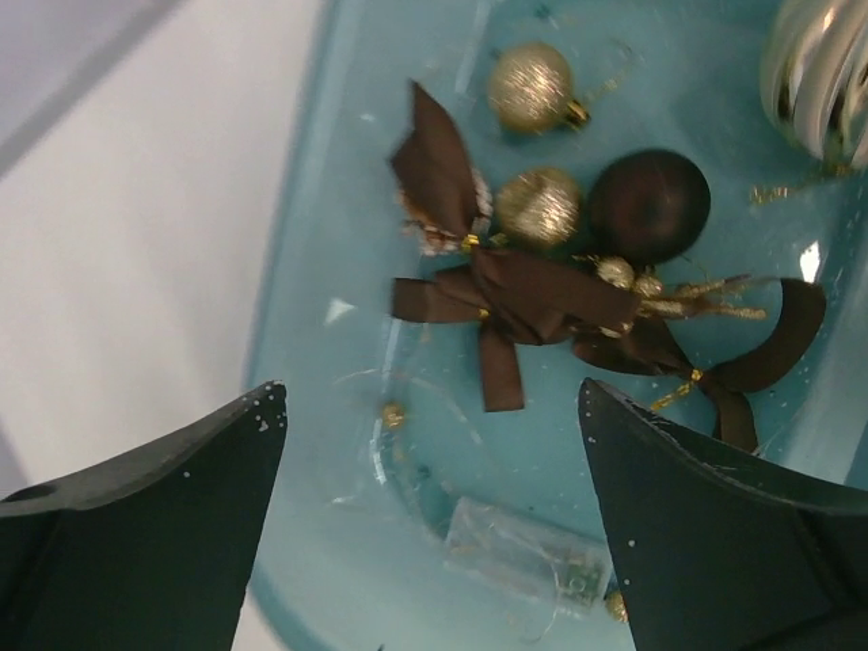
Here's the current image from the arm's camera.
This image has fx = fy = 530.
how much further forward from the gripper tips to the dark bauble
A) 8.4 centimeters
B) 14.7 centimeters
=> A
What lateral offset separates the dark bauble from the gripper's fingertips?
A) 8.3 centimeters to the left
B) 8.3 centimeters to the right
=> B
